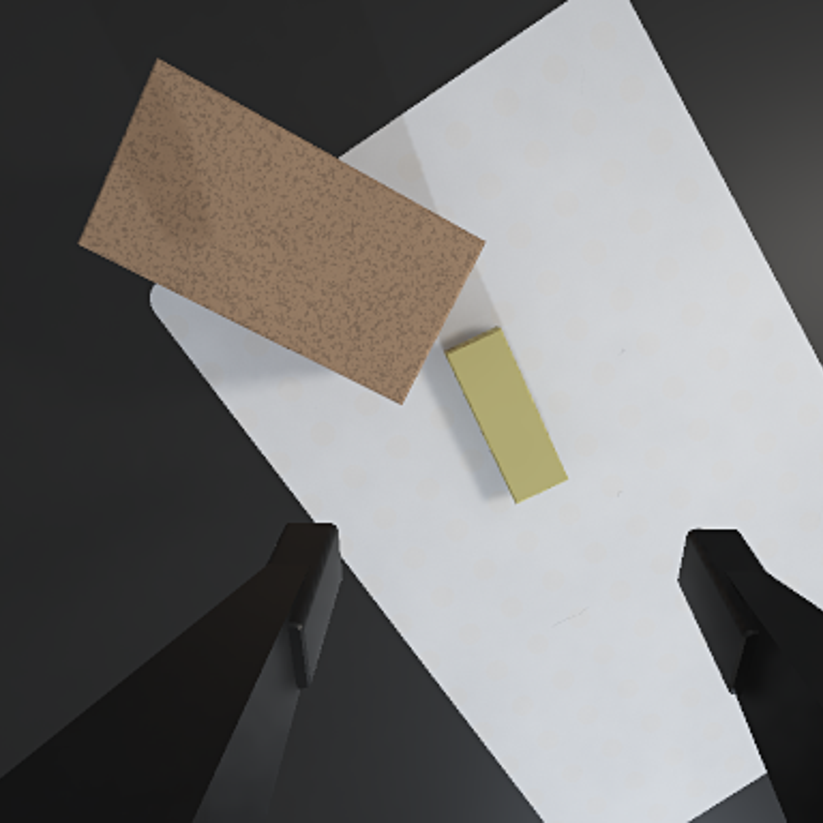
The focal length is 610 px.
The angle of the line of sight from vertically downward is 10°.
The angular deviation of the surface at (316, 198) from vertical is 90°.
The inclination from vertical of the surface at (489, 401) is 90°.
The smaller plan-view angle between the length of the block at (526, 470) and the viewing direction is 29°.
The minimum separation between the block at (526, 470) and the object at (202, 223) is 1 cm.
